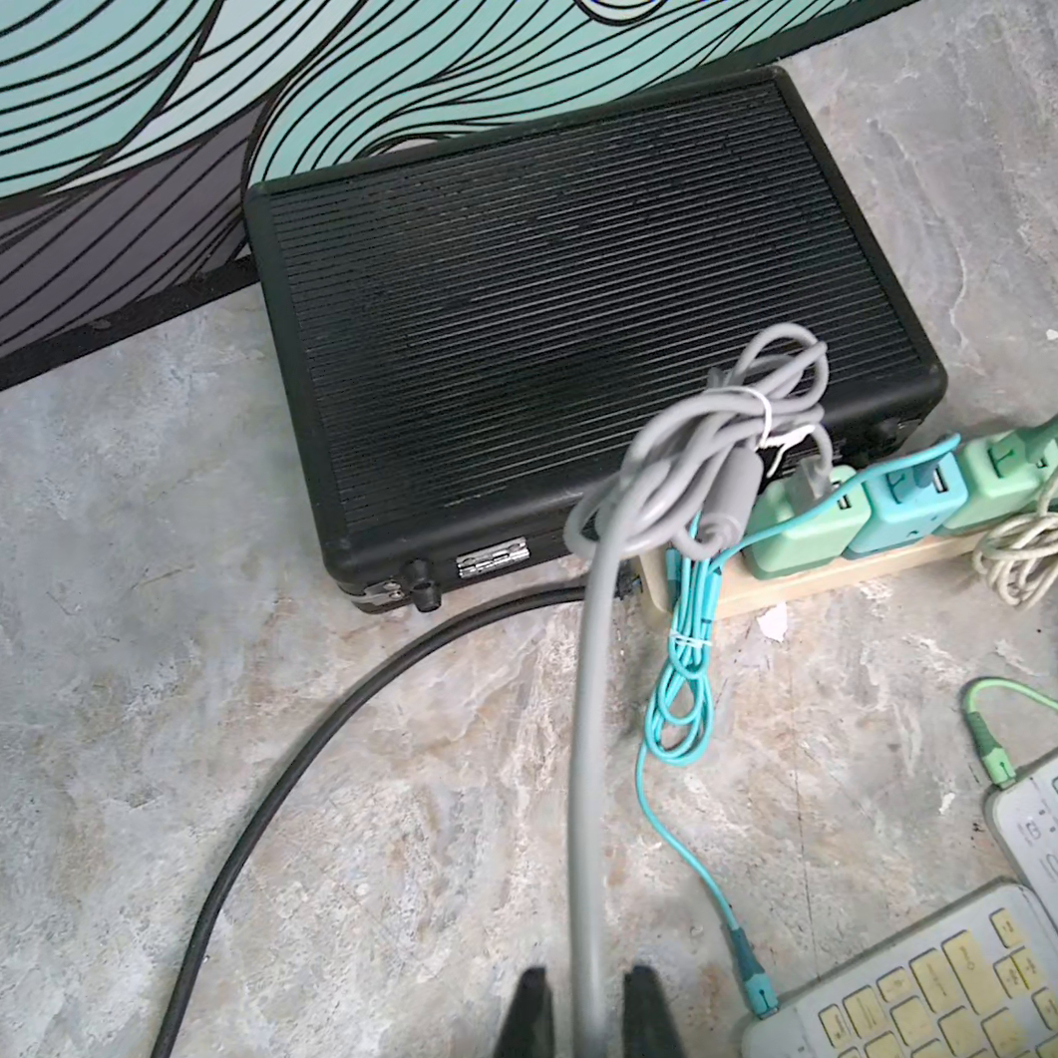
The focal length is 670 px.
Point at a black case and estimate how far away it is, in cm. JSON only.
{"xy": [511, 284], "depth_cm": 31.7}
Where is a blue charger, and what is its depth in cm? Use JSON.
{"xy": [915, 496], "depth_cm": 27.2}
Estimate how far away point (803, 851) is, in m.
0.310
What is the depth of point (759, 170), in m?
0.342
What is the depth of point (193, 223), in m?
0.385
